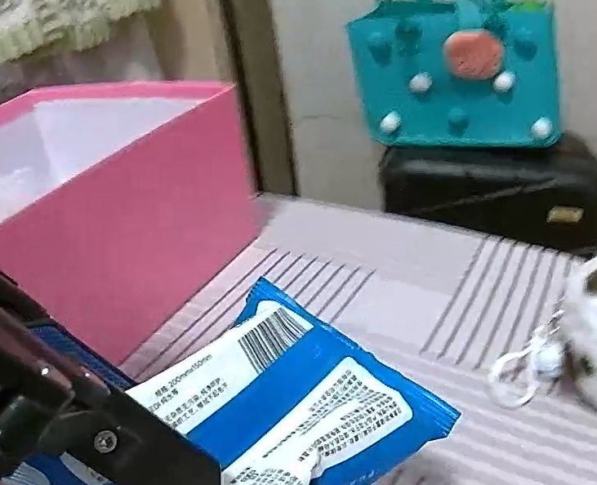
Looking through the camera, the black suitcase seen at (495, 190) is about 81.8 centimetres away.
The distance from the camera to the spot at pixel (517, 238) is 83.7 centimetres.
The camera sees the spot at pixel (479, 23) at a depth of 76.1 centimetres.
